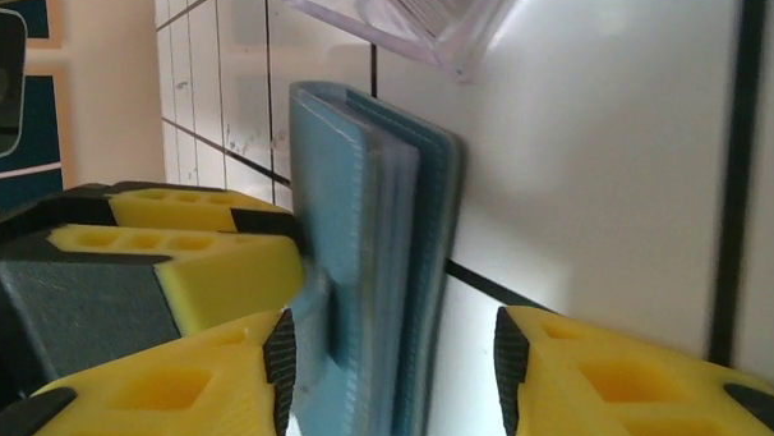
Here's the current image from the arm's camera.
> Based on the image, should the gripper go left or right to retreat from the dark strip at pixel (743, 150)?
left
> For the dark strip at pixel (743, 150) to end up at the wallet at pixel (374, 170), does it shift right or left?
left
> Gripper should avoid the wallet at pixel (374, 170). Up or down in the image?
down
